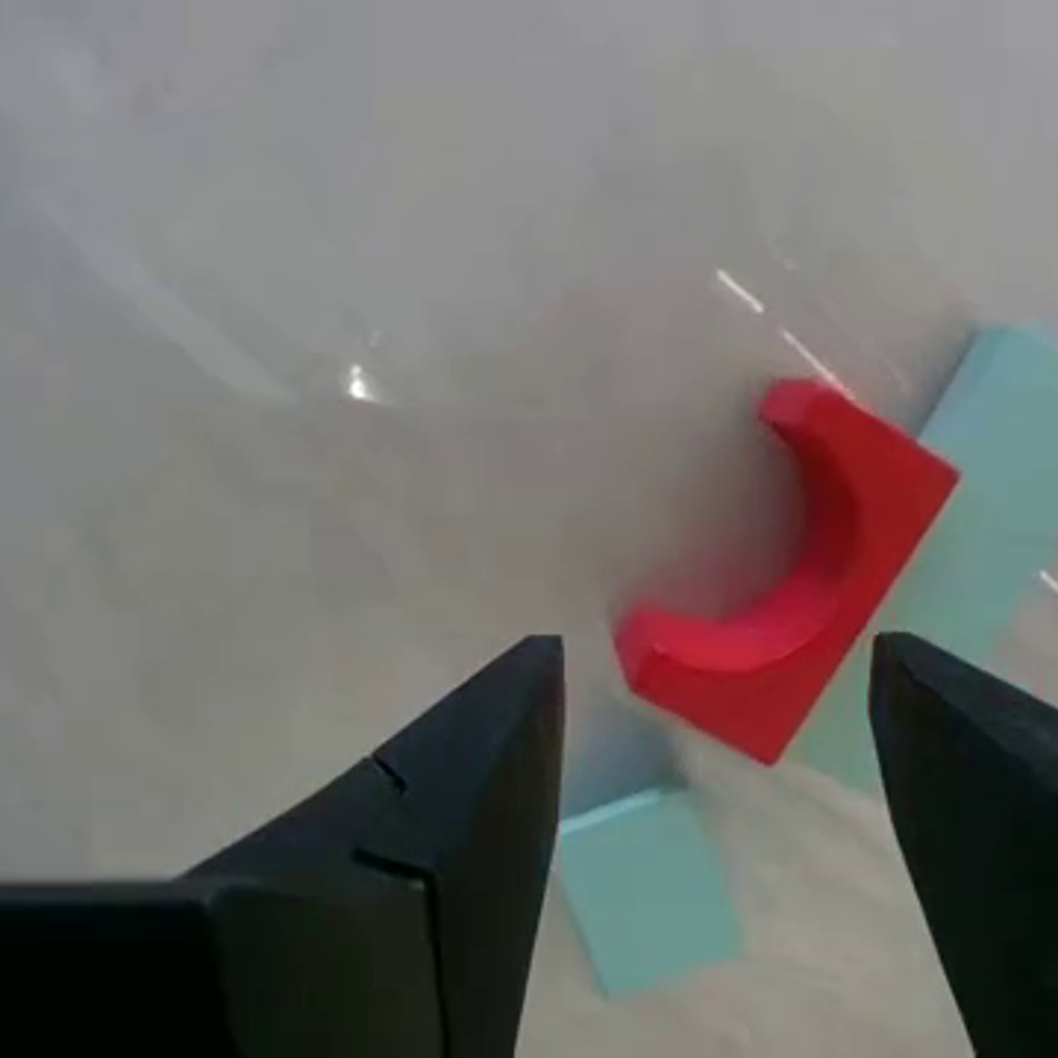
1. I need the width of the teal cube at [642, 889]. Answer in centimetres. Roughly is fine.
3 cm.
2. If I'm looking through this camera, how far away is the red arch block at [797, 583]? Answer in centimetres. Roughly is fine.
18 cm.
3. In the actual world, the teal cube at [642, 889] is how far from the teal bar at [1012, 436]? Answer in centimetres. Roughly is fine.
11 cm.
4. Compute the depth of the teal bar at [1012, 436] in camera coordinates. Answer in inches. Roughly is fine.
7 in.
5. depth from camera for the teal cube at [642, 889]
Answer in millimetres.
185 mm.
